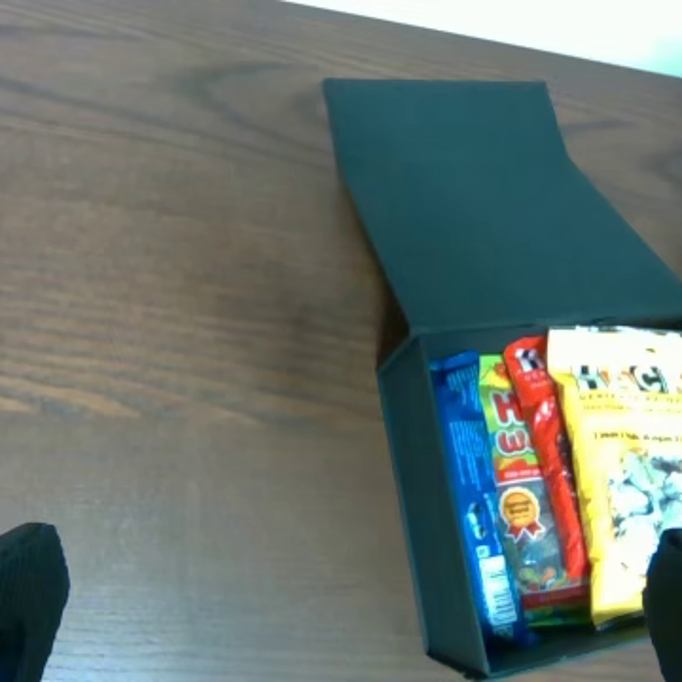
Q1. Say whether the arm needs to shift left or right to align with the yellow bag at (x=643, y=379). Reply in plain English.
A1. The yellow bag? right.

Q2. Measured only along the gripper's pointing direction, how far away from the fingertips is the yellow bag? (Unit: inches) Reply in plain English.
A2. Looks like 10 inches.

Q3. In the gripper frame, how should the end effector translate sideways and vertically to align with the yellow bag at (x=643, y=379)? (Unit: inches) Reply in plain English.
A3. Move the gripper 7 inches right and 4 inches down.

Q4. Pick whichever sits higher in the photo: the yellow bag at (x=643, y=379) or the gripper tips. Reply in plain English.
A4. In the photo, the yellow bag at (x=643, y=379) appears higher than the gripper tips.

